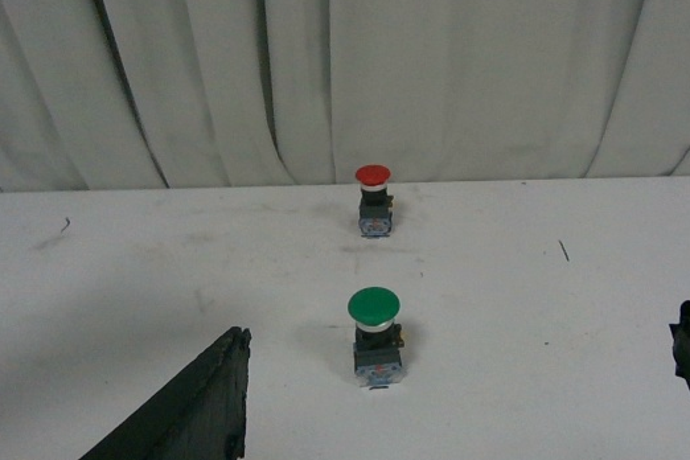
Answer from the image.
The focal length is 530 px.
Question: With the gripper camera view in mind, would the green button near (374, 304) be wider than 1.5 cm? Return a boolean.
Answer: True

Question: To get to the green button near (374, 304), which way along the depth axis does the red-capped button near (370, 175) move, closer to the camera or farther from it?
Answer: closer

